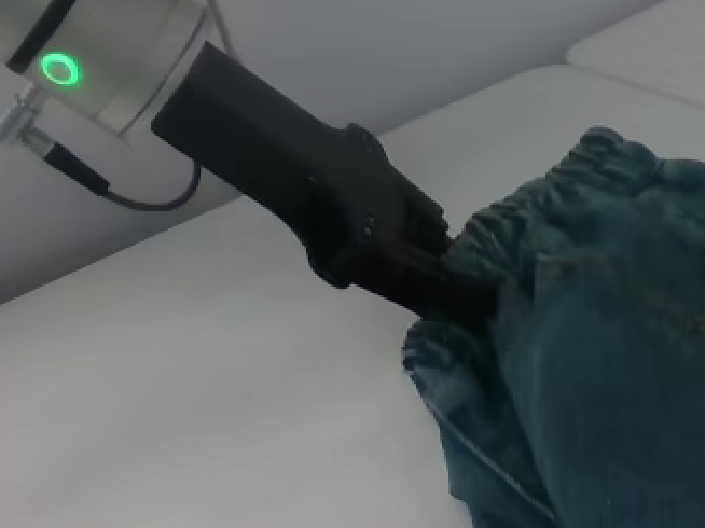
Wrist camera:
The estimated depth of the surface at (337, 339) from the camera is 23.8 inches.
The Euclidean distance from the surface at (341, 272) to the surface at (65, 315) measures 11.1 inches.
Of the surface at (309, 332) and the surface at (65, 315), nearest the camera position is the surface at (309, 332).
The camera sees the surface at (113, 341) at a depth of 27.1 inches.
